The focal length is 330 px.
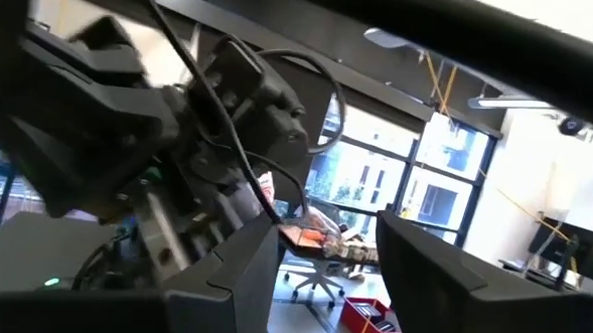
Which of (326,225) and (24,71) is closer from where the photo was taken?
(24,71)

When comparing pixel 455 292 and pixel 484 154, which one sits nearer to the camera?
pixel 455 292

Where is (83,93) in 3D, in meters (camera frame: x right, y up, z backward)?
(-0.077, 0.026, -0.116)

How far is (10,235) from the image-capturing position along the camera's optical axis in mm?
986

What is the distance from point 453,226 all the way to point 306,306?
2998 millimetres

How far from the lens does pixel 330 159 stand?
4.017 m

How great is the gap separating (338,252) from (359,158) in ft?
6.671

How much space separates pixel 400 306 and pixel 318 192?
12.840ft

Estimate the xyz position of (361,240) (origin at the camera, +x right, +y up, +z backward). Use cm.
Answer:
(51.2, -58.2, -253.8)

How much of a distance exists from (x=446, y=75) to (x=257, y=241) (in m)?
4.706

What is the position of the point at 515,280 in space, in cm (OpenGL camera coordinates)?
(4.1, -2.1, -6.1)

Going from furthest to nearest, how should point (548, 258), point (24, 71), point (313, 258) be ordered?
point (548, 258)
point (313, 258)
point (24, 71)

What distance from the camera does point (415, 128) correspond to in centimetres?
436.6

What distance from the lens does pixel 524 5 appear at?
2.642 metres

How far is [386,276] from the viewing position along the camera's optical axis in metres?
0.095

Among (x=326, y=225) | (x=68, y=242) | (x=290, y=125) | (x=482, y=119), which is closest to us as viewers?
(x=290, y=125)

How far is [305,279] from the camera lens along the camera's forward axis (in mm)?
3528

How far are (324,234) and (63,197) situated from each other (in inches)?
94.04

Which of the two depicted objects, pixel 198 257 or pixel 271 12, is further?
pixel 271 12

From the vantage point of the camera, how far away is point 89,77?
12.1cm

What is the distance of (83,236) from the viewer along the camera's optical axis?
1.093m

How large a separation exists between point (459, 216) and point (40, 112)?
5600 mm

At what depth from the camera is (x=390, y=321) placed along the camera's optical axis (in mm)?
2881
